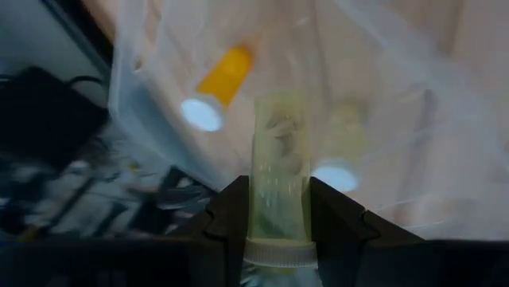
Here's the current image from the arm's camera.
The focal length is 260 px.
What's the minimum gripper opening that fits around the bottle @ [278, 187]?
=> 2.3 cm
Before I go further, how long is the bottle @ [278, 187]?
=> 6.6 cm
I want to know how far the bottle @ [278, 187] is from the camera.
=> 9.5 cm
